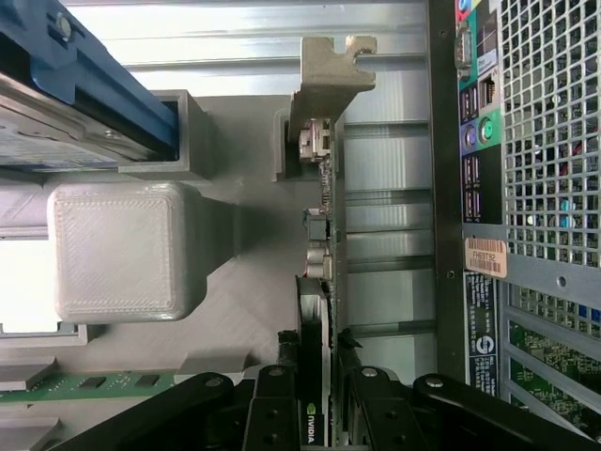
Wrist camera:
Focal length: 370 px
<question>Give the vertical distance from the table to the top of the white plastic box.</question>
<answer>Its top is 5.6 inches up.</answer>
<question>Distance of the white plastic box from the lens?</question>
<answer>I'd say 2.9 inches.</answer>
